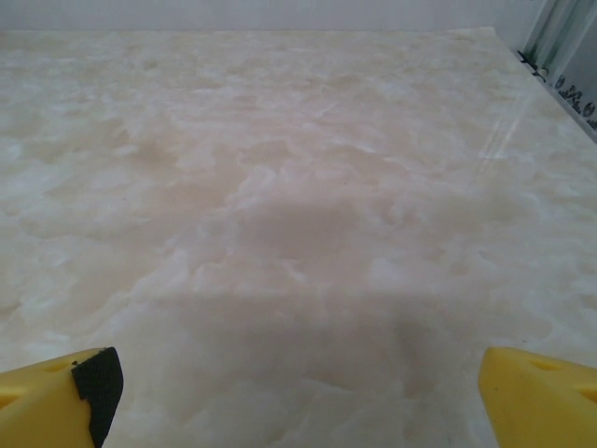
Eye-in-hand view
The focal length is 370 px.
In this image, the depth of the spot at x=207, y=288 is roughly 193mm.
The z-distance from the camera to the spot at x=488, y=57 is 376mm.
In this image, the depth of the spot at x=567, y=384 is roughly 70mm.
Along the camera's viewing axis, the spot at x=450, y=433 is 150mm out.
Along the camera's viewing axis, the spot at x=333, y=376 is 164mm out.
The straight-line distance between the spot at x=488, y=57 and the spot at x=207, y=288 is 369mm.
